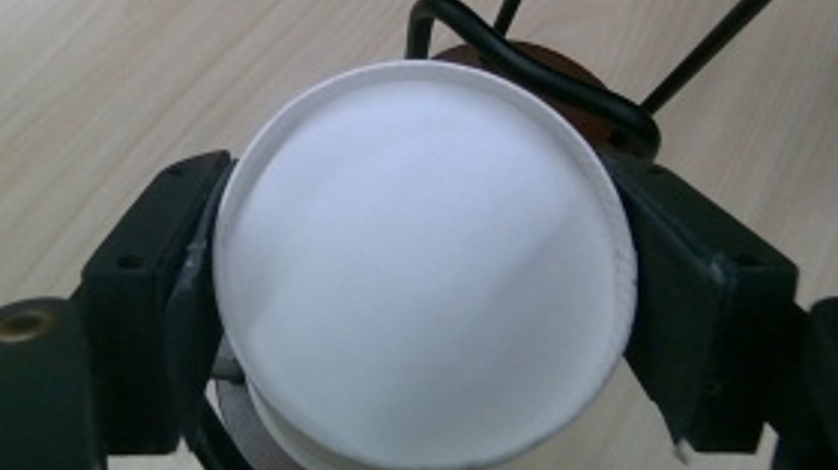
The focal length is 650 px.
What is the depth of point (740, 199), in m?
0.272
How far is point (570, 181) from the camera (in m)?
0.077
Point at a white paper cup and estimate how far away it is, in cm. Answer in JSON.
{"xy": [423, 246], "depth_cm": 7.4}
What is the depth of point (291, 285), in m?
0.074
